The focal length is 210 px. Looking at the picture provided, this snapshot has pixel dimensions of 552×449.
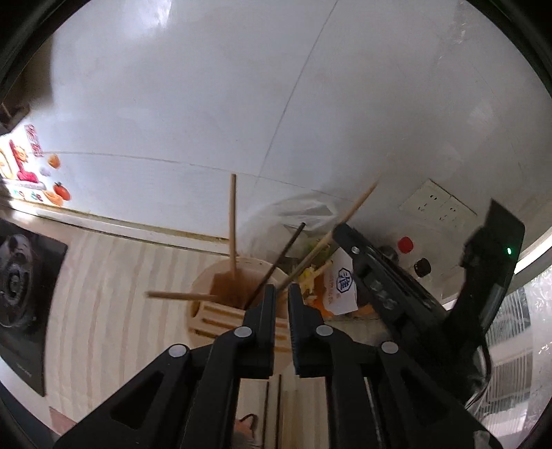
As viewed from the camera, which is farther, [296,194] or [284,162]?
[296,194]

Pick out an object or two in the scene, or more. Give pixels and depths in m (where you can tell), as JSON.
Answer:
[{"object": "dark chopstick", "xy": [286, 249]}, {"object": "black gas stove", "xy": [21, 283]}, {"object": "round pale wooden holder", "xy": [207, 311], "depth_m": 0.204}, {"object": "white carton", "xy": [342, 287], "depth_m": 0.332}]

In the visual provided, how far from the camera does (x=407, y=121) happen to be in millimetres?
211

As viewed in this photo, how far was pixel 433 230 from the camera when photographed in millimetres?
407

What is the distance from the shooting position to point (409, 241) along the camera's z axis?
35.6cm

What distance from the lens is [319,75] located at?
176 mm

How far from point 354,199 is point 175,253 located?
0.384m

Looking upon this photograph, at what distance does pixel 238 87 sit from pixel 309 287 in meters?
0.313

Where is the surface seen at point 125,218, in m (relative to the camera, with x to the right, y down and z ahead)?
(-0.339, -0.033, 0.377)

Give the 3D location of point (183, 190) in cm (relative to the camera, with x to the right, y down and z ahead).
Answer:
(-15.8, -7.2, 32.4)

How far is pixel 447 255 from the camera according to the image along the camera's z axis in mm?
465

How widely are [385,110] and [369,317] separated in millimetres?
481

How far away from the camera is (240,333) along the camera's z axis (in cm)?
7.3

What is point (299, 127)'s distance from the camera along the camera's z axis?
235mm

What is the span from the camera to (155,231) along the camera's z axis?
0.404 meters

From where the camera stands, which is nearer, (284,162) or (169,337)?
(284,162)

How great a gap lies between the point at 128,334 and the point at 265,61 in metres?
0.487

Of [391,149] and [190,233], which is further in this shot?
[190,233]
